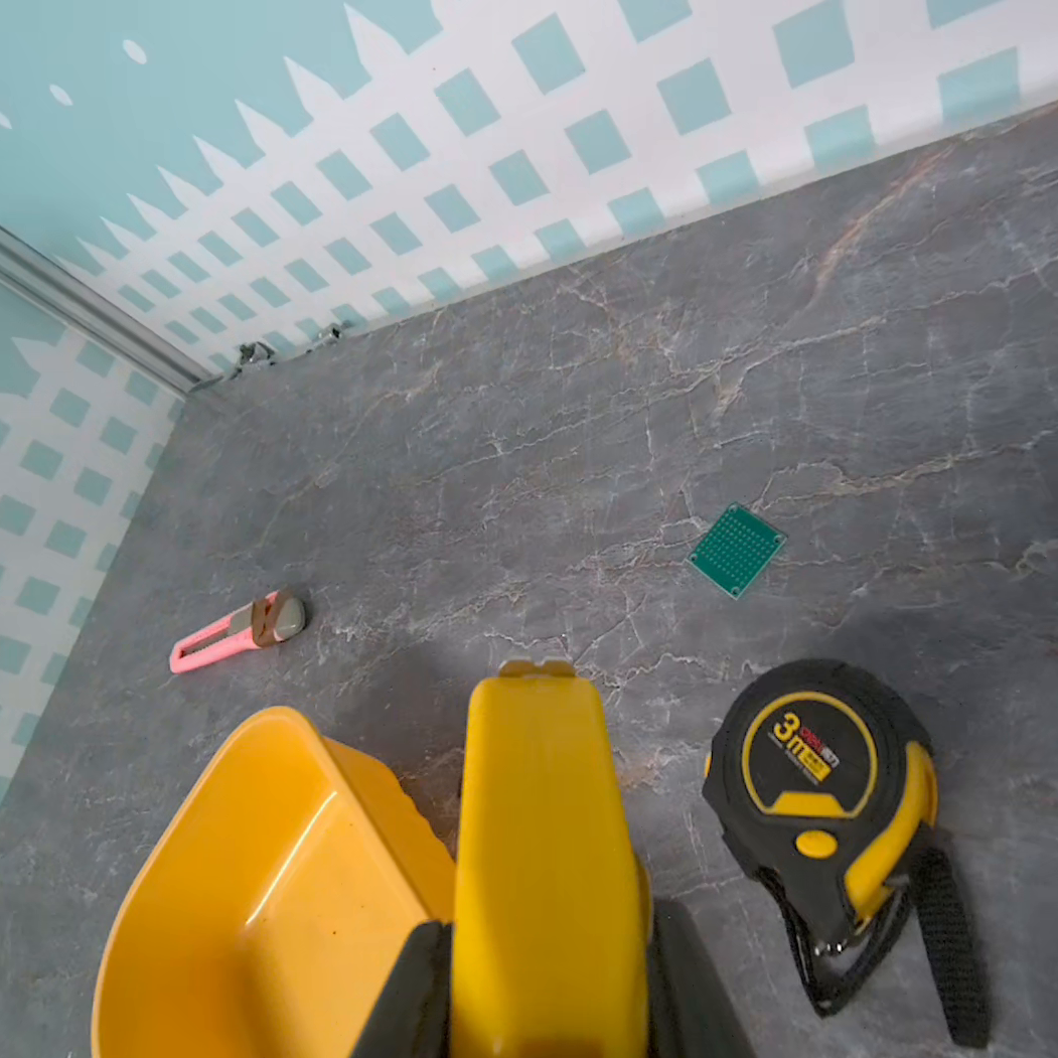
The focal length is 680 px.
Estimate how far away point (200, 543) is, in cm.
59.0
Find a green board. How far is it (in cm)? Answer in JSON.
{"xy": [741, 543], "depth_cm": 27.7}
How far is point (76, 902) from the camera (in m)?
0.482
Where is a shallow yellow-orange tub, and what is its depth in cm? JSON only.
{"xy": [298, 870], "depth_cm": 35.7}
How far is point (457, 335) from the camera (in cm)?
46.9
